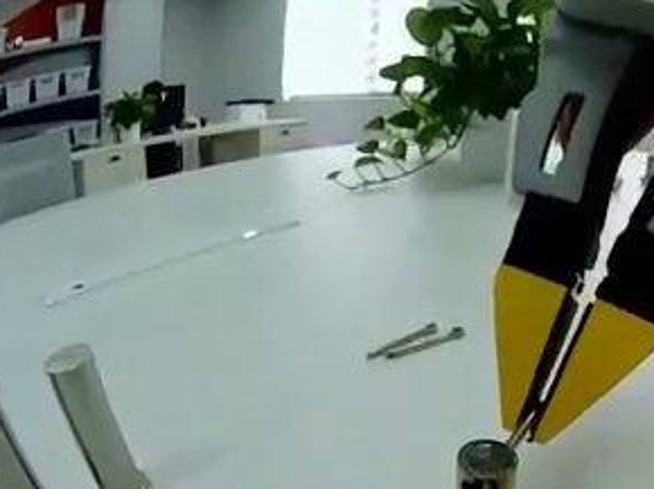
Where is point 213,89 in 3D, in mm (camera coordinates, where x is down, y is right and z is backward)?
(-1812, -1419, -5333)

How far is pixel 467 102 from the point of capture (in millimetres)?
704

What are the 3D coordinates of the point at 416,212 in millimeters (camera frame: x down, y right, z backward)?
(-38, 106, -568)

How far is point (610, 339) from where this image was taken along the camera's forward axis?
0.343ft

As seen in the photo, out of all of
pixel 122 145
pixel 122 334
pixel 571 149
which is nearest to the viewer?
pixel 571 149

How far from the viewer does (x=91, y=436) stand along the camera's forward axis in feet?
0.486

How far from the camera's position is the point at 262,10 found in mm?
4402

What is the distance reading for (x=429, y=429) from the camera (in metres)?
0.193

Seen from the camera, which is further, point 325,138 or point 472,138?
point 325,138

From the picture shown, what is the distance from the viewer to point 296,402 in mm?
223

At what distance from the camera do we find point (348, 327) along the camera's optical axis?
0.292m

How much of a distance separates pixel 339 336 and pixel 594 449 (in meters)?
0.159

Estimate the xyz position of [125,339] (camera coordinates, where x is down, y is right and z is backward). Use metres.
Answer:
(0.057, -0.140, -0.300)

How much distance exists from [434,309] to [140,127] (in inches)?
133.13

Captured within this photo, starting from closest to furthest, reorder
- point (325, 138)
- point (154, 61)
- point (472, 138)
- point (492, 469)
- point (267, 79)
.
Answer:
1. point (492, 469)
2. point (472, 138)
3. point (325, 138)
4. point (267, 79)
5. point (154, 61)

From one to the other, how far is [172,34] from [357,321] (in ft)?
18.432

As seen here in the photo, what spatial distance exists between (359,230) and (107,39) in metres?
5.276

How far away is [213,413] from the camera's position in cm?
21.8

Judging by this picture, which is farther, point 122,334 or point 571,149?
point 122,334

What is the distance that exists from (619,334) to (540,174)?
4.9cm

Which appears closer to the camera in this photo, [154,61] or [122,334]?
[122,334]

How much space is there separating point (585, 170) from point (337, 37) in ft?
12.768

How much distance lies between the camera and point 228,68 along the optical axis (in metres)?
5.012
